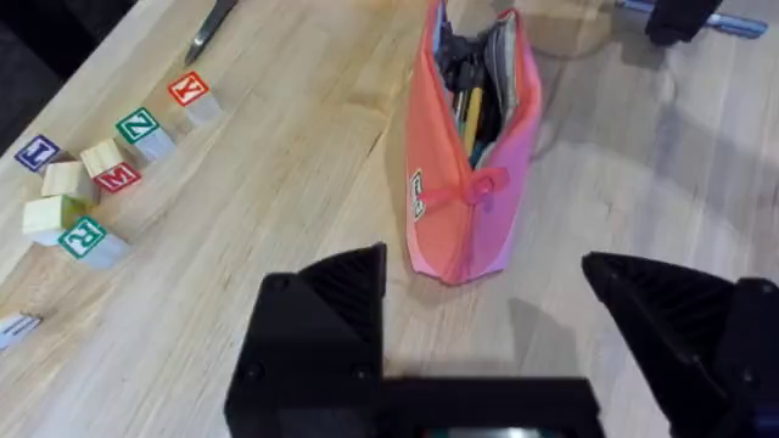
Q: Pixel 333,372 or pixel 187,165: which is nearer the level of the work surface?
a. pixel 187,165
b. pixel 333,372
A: a.
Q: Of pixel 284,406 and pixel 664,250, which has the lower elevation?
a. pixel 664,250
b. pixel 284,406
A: a.
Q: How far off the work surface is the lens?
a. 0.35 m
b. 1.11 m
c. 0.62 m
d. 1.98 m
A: a.
